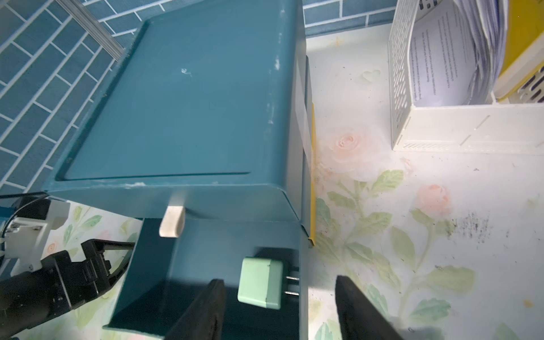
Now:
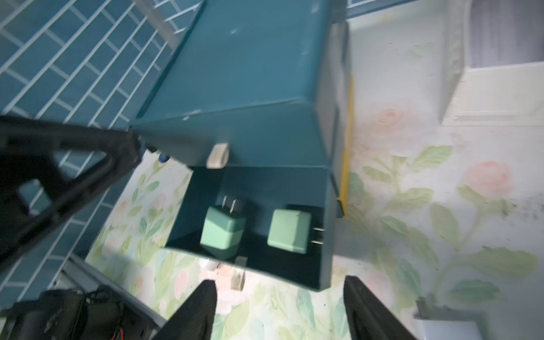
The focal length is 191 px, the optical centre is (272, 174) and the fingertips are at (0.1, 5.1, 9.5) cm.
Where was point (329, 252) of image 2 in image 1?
[305, 294]
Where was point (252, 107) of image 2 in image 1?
[211, 188]
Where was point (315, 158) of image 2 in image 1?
[286, 217]
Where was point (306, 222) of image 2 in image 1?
[278, 272]
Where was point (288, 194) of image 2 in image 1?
[256, 236]
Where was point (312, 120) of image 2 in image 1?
[280, 198]
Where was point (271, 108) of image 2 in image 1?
[234, 190]
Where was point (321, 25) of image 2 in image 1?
[285, 89]
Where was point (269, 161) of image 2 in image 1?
[234, 219]
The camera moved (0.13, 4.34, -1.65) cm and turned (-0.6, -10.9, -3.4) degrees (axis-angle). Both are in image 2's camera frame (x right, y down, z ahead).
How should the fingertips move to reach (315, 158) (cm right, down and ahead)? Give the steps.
Same point in image 1: (286, 217)
Lens distortion: small
With the camera's turn undone = (286, 217) rotated by (0.6, 10.9, 3.4) degrees = (321, 218)
Disparity in y = 218 - 158 = 60 px
Pixels from centre = 218 - 174 = 44 px
Depth = (focal length * move down - pixels from centre * move ahead) / disparity = (191 * 4.34 - 44 * (-1.65)) / 60 = (828.94 - (-72.6)) / 60 = 901.54 / 60 = 15.0 cm
Right of the camera: about 3.4 cm
Down from the camera: about -1.1 cm
From the fingertips = (right, down, depth) - fingertips = (3.4, -1.1, 15.0) - (0.1, 5.1, 9.5) = (3.3, -6.2, 5.5) cm
Would closing now pinch that exact spot? no
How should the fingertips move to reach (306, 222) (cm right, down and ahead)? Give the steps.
Same point in image 1: (278, 272)
Lens distortion: small
With the camera's turn undone = (278, 272) rotated by (0.6, 10.9, 3.4) degrees = (309, 273)
Disparity in y = 273 - 222 = 51 px
Pixels from centre = 273 - 174 = 99 px
Depth = (focal length * move down - pixels from centre * move ahead) / disparity = (191 * 4.34 - 99 * (-1.65)) / 51 = (828.94 - (-163.35)) / 51 = 992.29 / 51 = 19.5 cm
Right of the camera: about 3.5 cm
Down from the camera: about 4.6 cm
From the fingertips = (right, down, depth) - fingertips = (3.5, 4.6, 19.5) - (0.1, 5.1, 9.5) = (3.4, -0.5, 10.0) cm
Would closing now pinch that exact spot? no
